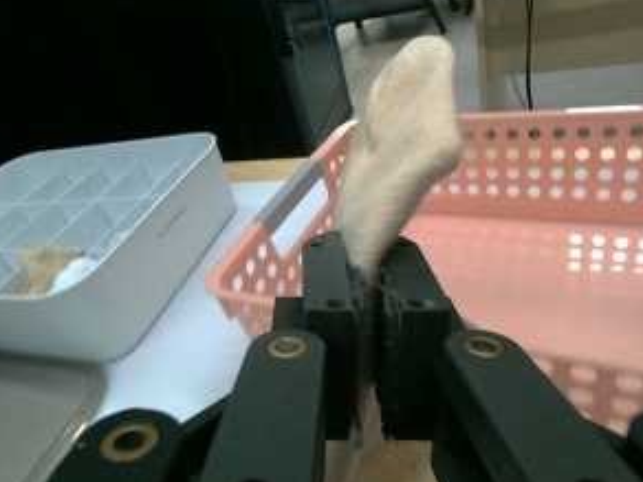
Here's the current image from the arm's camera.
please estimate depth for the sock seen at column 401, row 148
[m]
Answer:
0.095 meters
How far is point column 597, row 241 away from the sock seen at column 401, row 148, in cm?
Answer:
29.4 centimeters
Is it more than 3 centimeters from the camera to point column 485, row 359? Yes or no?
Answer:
Yes
